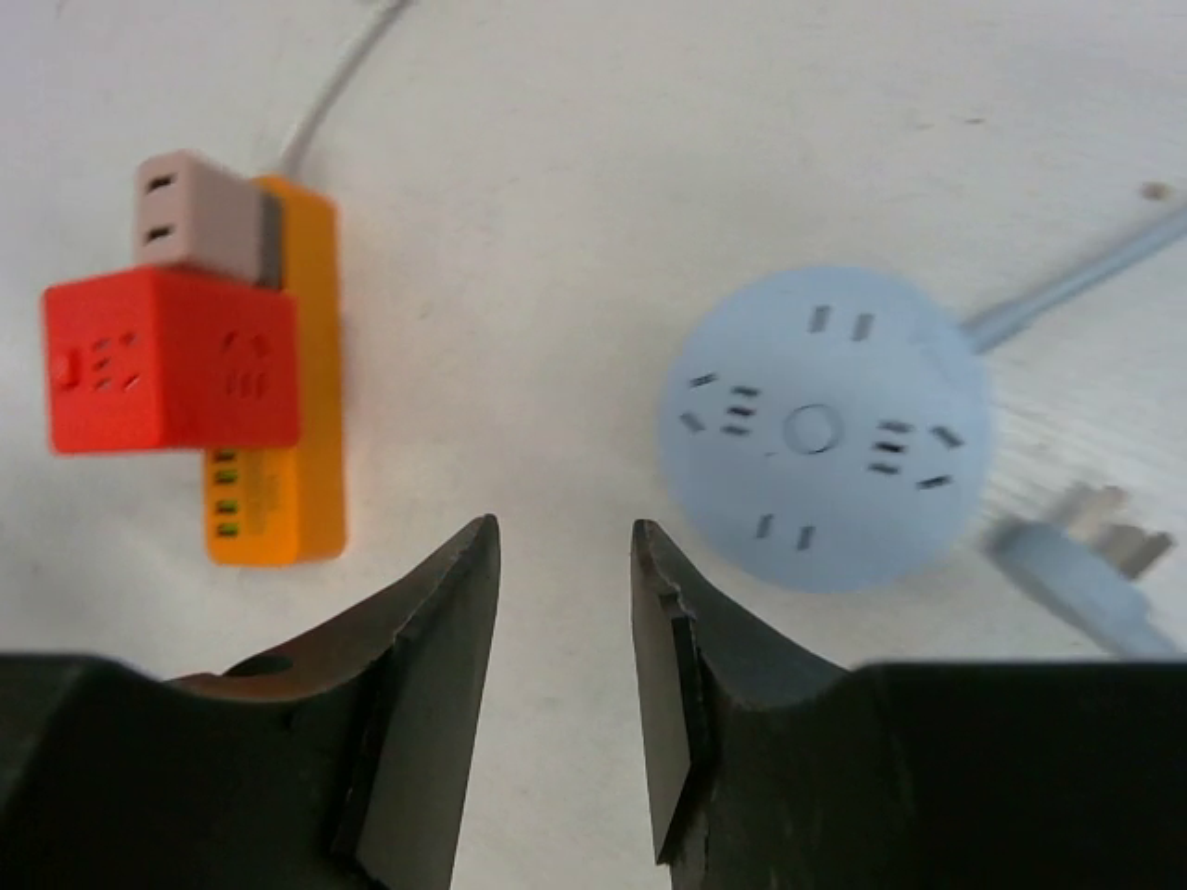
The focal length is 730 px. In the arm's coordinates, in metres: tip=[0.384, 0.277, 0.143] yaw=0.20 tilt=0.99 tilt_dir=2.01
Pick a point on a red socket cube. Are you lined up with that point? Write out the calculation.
Red socket cube: pixel (167, 360)
Where the gripper would land if lowered straight down: (693, 522)
Error right in the picture ≈ -0.149 m
Error up in the picture ≈ 0.052 m
Picture right, in the arm's axes = (cos(yaw), sin(yaw)) = (cos(0.20), sin(0.20)) = (0.980, 0.199)
Picture up, in the arm's axes = (-sin(yaw), cos(yaw)) = (-0.199, 0.980)
Move = error right × picture right + error up × picture up = -0.149 × (0.980, 0.199) + 0.052 × (-0.199, 0.980) = (-0.156, 0.021) m
Goal = tip + move = (0.384, 0.277) + (-0.156, 0.021) = (0.228, 0.298) m
Length of the move = √((-0.156)² + 0.021²) = 0.157 m
Lined up (within 0.02 m)? 0.157 ≥ 0.02, so no
